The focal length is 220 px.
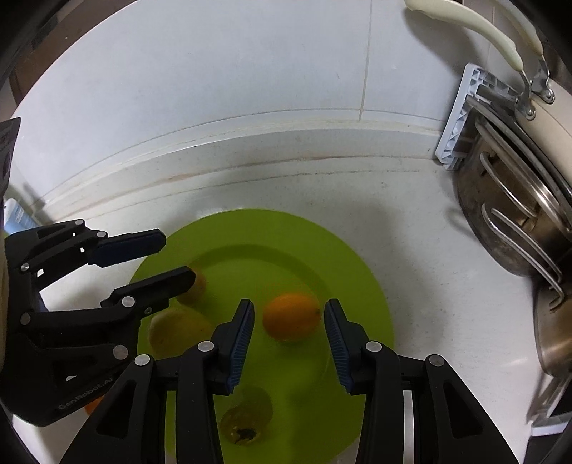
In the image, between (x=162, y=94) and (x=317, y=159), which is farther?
(x=317, y=159)

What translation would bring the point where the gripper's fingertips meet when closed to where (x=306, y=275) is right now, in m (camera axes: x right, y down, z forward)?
(0.012, -0.013, 0.041)

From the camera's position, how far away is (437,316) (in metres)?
0.15

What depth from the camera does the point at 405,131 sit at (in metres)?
0.23

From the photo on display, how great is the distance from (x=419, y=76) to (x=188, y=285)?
318 millimetres

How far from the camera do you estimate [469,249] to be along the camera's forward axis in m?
0.18

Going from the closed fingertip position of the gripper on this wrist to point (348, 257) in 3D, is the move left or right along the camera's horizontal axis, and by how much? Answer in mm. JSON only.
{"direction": "right", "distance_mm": 44}

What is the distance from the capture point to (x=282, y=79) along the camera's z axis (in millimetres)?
183

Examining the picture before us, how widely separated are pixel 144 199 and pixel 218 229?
151 millimetres

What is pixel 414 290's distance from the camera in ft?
0.55

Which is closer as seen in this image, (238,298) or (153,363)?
(153,363)

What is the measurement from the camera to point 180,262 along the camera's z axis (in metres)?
0.17

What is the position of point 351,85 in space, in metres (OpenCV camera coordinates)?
(0.069, -0.178, 0.192)

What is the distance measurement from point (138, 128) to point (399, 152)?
341 mm

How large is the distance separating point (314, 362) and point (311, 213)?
5.39 inches

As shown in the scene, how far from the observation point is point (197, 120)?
0.21 meters

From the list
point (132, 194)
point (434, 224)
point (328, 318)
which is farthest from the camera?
point (132, 194)

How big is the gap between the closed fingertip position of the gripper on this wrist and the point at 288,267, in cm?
5.1

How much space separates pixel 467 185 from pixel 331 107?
186mm

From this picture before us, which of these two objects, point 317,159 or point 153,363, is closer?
point 153,363

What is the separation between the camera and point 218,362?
7.3cm

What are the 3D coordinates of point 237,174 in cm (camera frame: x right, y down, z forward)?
(-6.3, -8.7, 25.4)

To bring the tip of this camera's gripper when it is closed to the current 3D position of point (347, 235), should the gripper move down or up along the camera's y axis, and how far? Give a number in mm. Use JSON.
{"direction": "up", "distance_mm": 46}

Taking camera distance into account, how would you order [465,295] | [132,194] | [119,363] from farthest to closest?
[132,194] > [465,295] > [119,363]

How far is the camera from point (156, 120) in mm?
194

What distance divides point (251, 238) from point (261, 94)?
158 millimetres

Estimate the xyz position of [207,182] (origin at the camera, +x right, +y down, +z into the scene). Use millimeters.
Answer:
(-101, -76, 249)
